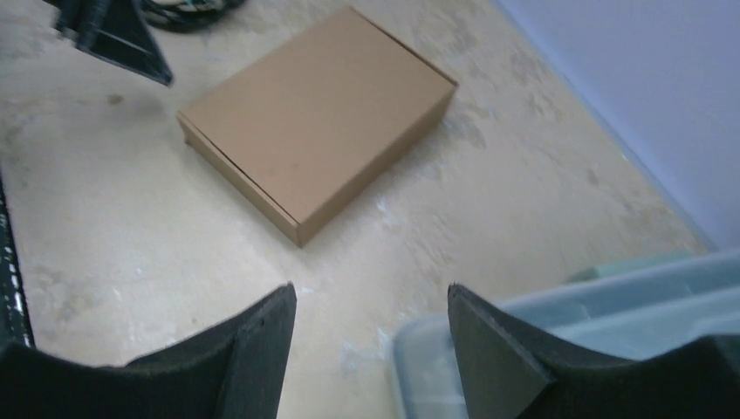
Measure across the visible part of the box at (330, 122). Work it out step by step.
True size ≈ 18.8 cm
Edge pixels: (269, 54), (377, 175)
Size in pixels = sqrt((377 - 269)^2 + (175 - 54)^2) = 162 px
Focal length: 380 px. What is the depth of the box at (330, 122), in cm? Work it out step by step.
Depth = focal length * true size / size in pixels = 380 * 18.8 / 162 = 44.1 cm
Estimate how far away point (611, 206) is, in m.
0.481
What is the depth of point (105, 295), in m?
0.364
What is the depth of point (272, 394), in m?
0.113
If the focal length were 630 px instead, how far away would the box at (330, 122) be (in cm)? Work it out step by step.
Depth = focal length * true size / size in pixels = 630 * 18.8 / 162 = 73.1 cm
